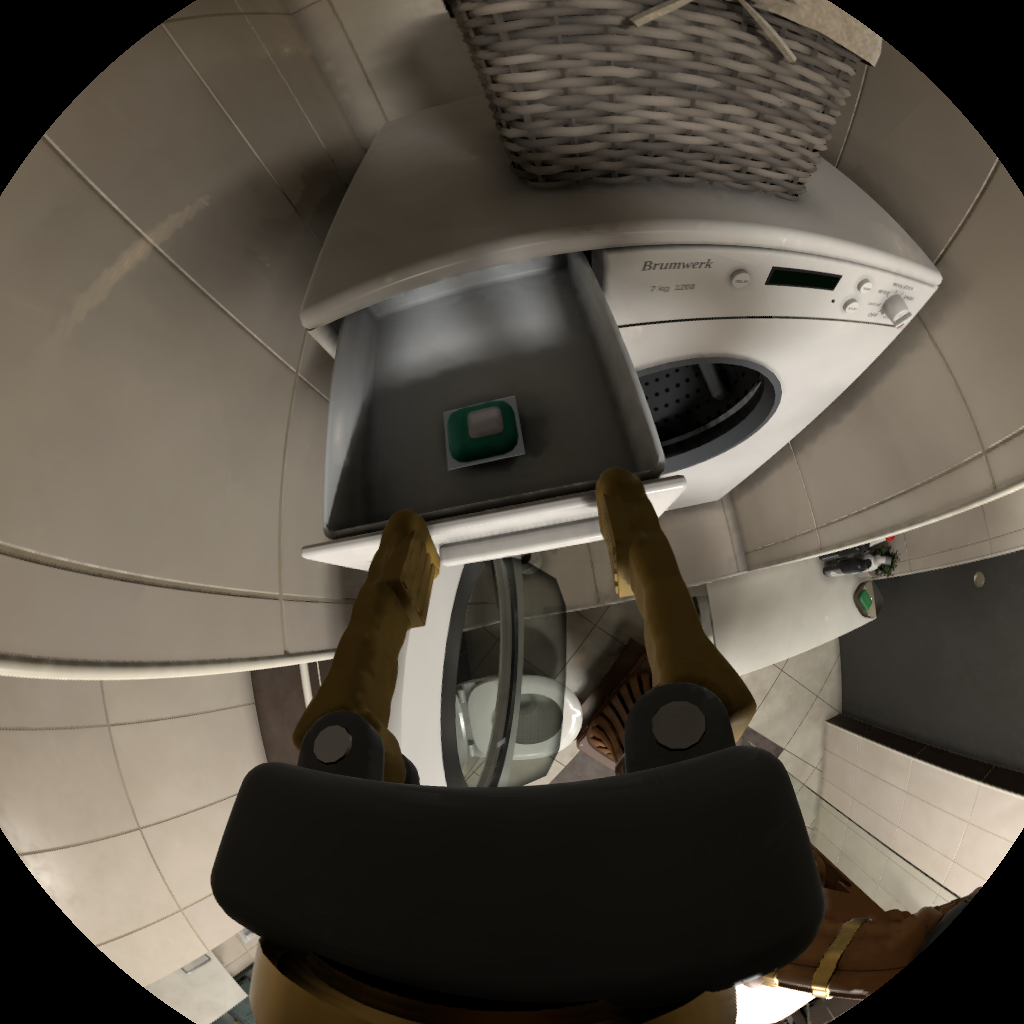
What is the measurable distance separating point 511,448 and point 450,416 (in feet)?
0.132

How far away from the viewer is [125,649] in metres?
0.096

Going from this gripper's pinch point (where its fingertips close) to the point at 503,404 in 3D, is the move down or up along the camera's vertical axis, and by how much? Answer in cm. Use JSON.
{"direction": "up", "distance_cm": 6.4}

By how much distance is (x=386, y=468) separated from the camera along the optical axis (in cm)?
21.9

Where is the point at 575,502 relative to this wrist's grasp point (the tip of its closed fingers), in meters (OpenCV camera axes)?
(0.025, -0.009, 0.010)

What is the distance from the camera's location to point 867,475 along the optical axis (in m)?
0.366

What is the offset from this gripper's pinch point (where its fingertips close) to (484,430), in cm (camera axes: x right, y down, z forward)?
(-1.5, -4.8, 5.3)

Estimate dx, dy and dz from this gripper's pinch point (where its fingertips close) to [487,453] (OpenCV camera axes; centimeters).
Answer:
(-1.4, -3.6, 5.7)

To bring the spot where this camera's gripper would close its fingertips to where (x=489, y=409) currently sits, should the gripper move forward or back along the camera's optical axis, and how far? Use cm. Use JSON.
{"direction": "forward", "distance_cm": 5.5}

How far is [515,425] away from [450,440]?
0.121 ft

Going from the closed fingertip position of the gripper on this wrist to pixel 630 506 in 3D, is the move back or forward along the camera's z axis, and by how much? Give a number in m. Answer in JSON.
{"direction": "back", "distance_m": 0.028}

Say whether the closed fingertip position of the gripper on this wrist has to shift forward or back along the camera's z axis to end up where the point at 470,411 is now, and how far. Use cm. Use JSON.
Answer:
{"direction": "forward", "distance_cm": 5.9}

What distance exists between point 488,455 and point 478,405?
3.0cm

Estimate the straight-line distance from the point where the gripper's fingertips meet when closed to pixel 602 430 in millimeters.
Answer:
97

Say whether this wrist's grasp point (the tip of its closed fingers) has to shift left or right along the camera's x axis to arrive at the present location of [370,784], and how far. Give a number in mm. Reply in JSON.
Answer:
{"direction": "left", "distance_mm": 21}

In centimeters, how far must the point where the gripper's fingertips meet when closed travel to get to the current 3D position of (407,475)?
10.5

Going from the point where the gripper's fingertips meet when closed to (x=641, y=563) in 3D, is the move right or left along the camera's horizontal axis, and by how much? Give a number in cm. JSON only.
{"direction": "right", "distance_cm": 3.3}

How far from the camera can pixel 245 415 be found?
0.217m

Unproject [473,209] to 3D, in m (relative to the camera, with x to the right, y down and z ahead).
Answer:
(-0.026, -0.203, 0.183)

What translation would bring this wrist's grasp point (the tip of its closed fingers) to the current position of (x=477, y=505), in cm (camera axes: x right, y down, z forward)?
(-1.5, -0.8, 2.1)
